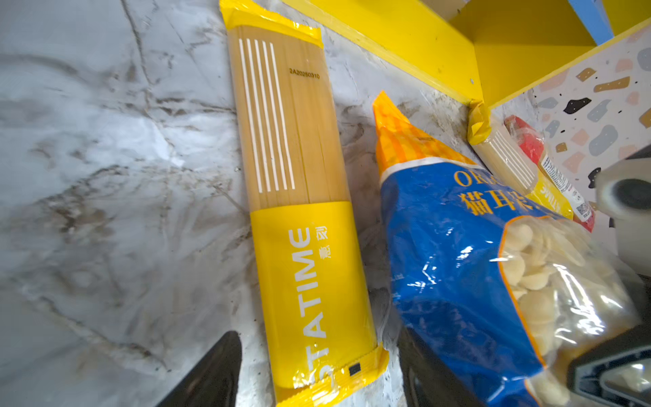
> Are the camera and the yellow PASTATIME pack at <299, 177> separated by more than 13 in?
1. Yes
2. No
2.
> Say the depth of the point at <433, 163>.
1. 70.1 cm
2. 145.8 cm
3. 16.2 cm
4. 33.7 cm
3.
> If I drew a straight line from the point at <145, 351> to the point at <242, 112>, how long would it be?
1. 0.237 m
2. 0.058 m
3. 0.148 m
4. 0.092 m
3.
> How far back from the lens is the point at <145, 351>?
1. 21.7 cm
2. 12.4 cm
2.
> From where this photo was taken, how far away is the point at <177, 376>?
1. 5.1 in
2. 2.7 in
1.
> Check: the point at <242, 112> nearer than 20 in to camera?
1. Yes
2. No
1.
